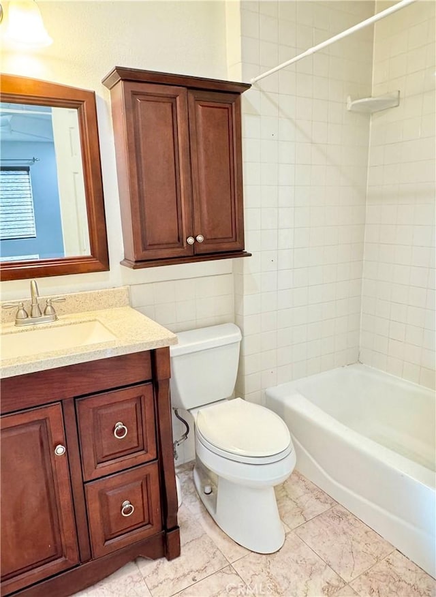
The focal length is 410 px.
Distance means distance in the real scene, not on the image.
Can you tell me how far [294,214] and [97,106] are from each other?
3.55 feet

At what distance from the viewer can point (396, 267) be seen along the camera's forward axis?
2305mm

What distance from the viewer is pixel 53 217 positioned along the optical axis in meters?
1.65

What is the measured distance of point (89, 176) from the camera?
1680 millimetres

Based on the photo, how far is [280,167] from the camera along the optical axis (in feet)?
6.75

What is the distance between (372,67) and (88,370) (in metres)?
2.22

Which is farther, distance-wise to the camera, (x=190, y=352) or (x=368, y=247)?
(x=368, y=247)

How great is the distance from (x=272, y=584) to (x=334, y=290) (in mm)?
1503

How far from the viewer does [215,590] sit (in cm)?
146

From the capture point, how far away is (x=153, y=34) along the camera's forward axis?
174 cm

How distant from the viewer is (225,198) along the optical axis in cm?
179

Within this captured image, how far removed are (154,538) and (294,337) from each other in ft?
4.01

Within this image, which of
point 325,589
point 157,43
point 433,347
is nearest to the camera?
point 325,589

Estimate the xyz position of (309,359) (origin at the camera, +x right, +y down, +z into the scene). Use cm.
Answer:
(54, 36, 238)

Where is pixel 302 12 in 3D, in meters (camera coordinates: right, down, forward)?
(0.41, -1.40, 1.99)

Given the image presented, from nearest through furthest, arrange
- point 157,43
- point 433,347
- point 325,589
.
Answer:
point 325,589 < point 157,43 < point 433,347

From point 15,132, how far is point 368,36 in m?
1.91

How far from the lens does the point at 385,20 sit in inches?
85.9

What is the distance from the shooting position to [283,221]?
2.12m

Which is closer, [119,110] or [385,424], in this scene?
[119,110]

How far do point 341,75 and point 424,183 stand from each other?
72 cm

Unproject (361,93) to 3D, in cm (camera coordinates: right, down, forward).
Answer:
(80, -114, 227)

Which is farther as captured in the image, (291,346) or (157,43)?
(291,346)
